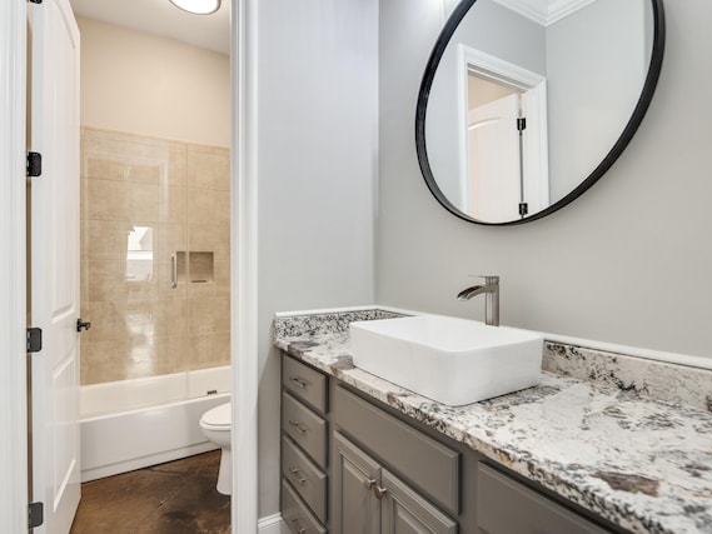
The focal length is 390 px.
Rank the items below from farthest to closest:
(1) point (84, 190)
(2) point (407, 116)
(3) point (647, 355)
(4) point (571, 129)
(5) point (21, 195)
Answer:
(1) point (84, 190) > (2) point (407, 116) > (5) point (21, 195) > (4) point (571, 129) > (3) point (647, 355)

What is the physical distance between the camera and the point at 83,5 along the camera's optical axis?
2489mm

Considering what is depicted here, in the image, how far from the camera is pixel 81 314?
8.50ft

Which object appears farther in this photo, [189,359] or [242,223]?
[189,359]

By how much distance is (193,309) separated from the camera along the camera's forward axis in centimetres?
296

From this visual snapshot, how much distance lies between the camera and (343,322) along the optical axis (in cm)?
171

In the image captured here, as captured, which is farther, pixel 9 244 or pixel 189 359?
pixel 189 359

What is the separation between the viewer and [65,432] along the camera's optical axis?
165 centimetres

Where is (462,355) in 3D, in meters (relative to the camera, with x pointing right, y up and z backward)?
(0.23, -0.19, -0.82)

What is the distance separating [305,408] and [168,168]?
2277 millimetres

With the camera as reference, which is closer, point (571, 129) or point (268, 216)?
point (571, 129)

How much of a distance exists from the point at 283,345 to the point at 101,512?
1.29m

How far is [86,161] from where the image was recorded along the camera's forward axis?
2599 mm

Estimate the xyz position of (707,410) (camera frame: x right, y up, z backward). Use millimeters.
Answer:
(716, -293, -787)

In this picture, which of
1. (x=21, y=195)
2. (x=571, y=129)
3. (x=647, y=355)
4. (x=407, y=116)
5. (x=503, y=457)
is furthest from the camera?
(x=407, y=116)

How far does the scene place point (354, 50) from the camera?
180 centimetres

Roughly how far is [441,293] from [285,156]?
2.75ft

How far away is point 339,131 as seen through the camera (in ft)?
5.73

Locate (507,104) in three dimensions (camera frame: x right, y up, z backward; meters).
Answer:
(0.48, 0.52, -1.23)

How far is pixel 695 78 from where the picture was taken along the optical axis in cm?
82

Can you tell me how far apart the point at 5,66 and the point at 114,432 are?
179 cm

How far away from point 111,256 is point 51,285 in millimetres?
1369

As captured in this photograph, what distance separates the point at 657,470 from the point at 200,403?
236cm
